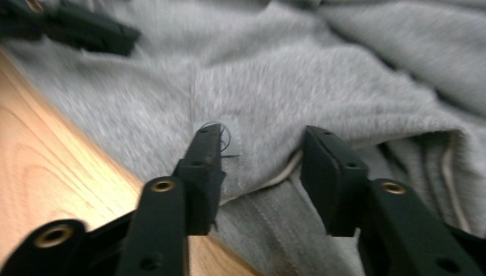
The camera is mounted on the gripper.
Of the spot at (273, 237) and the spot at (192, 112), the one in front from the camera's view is the spot at (273, 237).
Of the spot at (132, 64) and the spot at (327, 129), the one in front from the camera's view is the spot at (327, 129).
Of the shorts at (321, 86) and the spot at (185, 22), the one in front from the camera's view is the shorts at (321, 86).
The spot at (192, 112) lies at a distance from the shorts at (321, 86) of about 6 centimeters.
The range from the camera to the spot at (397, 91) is 12 centimeters.
